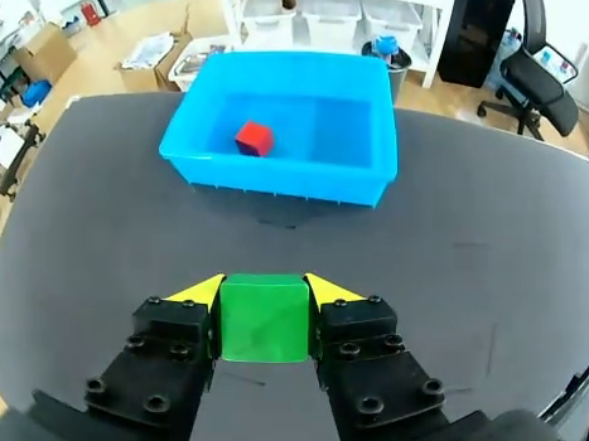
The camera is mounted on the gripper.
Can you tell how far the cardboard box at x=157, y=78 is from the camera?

The depth is 52.7 inches.

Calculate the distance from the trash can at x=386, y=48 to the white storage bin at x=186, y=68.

About 42.8 inches, straight-line.

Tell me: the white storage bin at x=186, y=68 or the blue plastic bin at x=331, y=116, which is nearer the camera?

The blue plastic bin.

